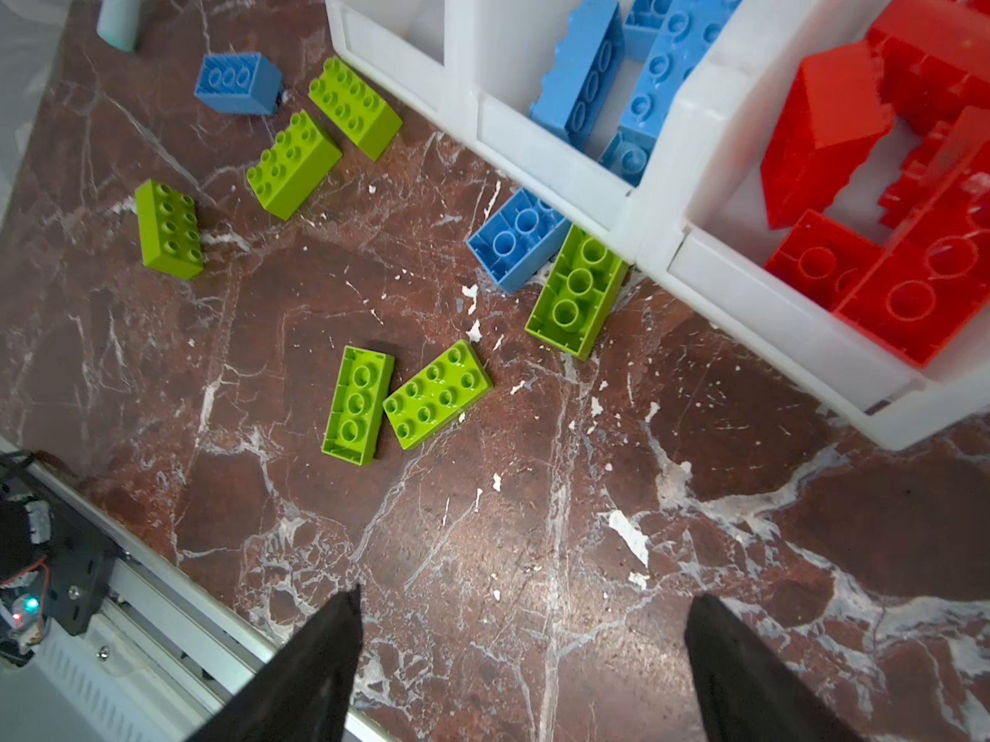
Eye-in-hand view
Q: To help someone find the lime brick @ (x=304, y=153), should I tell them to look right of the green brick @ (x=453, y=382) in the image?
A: no
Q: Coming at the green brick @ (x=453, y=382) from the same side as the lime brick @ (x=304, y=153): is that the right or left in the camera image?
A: left
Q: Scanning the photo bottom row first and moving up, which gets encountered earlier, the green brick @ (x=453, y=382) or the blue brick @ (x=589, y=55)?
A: the green brick
